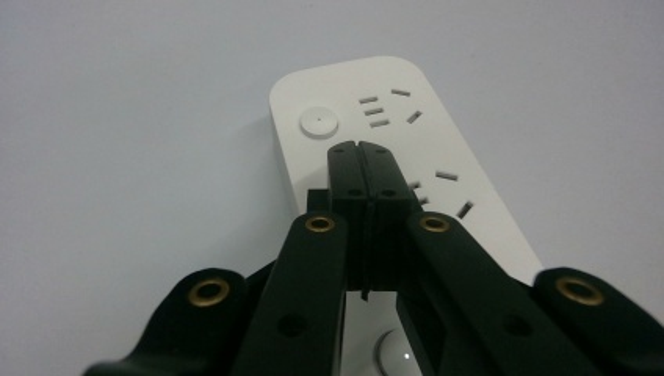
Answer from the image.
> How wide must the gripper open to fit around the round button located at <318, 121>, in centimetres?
About 1.4 centimetres, judging by the image.
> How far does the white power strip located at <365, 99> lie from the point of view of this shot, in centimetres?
The depth is 14.0 centimetres.
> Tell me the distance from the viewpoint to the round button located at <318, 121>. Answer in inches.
5.2 inches from the camera.
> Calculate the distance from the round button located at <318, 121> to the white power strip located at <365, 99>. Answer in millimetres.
Best guess: 24 millimetres.
